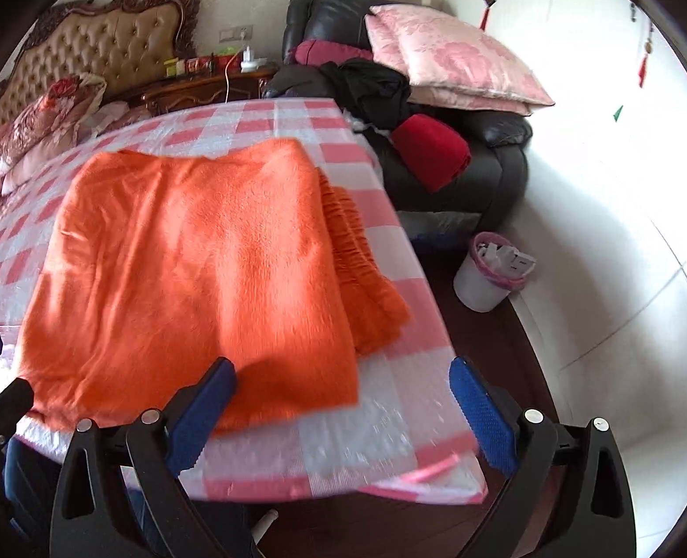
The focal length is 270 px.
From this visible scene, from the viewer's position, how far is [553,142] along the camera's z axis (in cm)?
60.9

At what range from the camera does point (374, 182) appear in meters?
0.252

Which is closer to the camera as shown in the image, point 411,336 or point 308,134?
point 411,336

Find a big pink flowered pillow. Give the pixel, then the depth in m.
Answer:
(451, 65), 0.526 m

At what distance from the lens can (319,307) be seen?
4.83 inches

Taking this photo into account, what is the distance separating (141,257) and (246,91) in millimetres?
1022

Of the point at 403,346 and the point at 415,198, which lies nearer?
the point at 403,346

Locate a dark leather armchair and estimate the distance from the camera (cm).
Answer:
(495, 171), 72.0 cm

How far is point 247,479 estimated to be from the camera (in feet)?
0.325

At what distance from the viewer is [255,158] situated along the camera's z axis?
19.0 centimetres

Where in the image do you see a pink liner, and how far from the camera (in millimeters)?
(486,276), 757 millimeters

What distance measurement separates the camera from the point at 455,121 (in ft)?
2.511

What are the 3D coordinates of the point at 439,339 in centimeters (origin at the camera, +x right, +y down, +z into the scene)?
(6.0, 3.7, 15.8)

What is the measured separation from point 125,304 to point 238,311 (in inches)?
3.25

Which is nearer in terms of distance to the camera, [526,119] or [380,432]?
[380,432]

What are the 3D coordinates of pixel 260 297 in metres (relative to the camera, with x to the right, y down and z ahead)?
(-0.042, 0.009, 0.131)

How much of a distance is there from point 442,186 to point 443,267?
399 millimetres

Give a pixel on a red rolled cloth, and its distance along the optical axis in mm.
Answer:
[432,149], 599 mm

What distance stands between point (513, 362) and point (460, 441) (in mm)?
880

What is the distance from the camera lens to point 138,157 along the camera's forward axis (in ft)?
0.623

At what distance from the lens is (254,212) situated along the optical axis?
161 millimetres
